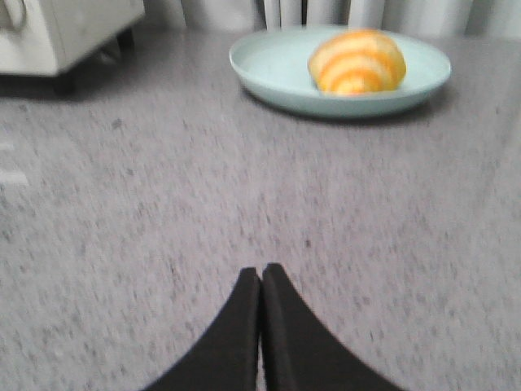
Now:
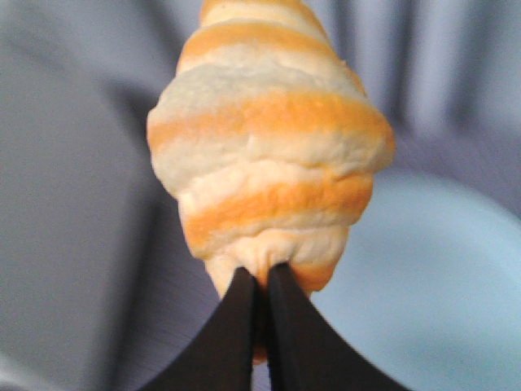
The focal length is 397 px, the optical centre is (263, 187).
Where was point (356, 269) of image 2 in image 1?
[289, 69]
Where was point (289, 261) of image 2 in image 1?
moved
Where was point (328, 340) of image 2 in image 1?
on the gripper
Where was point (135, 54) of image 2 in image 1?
out of view
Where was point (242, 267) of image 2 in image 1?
moved
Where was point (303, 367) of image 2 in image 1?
on the gripper
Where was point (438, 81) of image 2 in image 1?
out of view
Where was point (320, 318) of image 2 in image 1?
on the gripper
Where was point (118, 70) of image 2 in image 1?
out of view
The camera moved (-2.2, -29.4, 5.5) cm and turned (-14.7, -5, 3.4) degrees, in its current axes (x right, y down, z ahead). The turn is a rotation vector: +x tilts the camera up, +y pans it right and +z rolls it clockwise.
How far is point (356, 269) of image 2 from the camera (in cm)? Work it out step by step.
In image 1: (289, 69)
Lens distortion: small
With the camera's turn undone = (289, 69) rotated by (14.7, 5, -3.4) degrees = (318, -59)
Disparity in y = -59 − 269 = -328 px
Pixels from centre = -59 − 187 = -246 px
Depth = (focal length × move down − pixels from centre × move ahead) ÷ disparity = (397 × (-29.4) − (-246) × 5.5) ÷ (-328) = (-11671.8 − (-1353)) ÷ (-328) = -10318.8 ÷ (-328) = 31.5 cm
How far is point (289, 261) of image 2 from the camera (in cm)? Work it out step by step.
In image 1: it moved, so can't triangulate
Depth by eye ≈ 10.8 cm
